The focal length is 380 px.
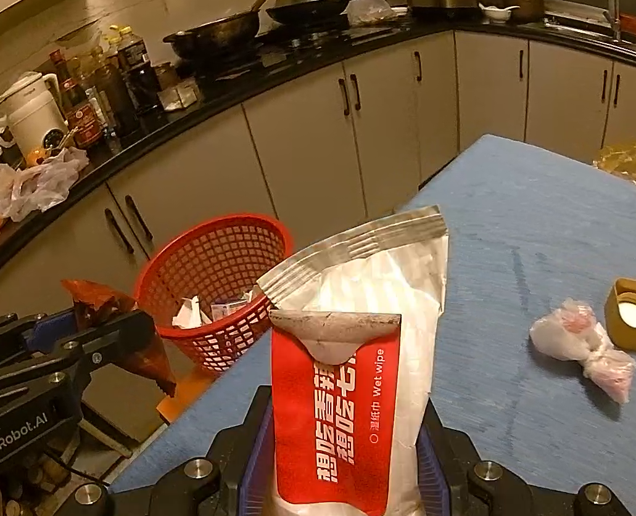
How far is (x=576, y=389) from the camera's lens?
23.9cm

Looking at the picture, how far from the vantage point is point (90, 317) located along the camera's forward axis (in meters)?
0.15

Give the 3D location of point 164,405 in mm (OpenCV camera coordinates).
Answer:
(-236, 217, 507)

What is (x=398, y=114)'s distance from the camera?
1383mm

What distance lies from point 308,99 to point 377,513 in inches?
43.54

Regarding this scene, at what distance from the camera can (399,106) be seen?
4.481 ft

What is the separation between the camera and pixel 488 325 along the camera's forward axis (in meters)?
0.31

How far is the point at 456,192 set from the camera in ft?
1.52

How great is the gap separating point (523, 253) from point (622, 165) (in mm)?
749

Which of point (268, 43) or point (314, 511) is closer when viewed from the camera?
point (314, 511)

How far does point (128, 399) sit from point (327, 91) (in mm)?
1096

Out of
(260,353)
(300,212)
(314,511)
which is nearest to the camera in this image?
(314,511)

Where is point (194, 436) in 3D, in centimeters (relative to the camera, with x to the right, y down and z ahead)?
(-10.5, 14.5, 27.7)

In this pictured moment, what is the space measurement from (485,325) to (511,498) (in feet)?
0.89

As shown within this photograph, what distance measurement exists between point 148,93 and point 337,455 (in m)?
1.03

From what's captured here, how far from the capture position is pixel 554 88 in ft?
4.08

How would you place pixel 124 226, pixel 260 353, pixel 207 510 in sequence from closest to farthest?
pixel 207 510 < pixel 260 353 < pixel 124 226

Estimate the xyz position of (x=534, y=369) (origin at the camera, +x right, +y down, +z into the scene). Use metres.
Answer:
(0.177, 0.088, 0.263)

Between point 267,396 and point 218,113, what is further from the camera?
point 218,113

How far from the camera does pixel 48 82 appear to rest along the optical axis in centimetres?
75.9

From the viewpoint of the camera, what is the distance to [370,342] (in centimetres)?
10.3

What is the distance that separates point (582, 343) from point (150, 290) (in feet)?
1.55

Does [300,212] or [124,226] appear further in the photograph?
[300,212]
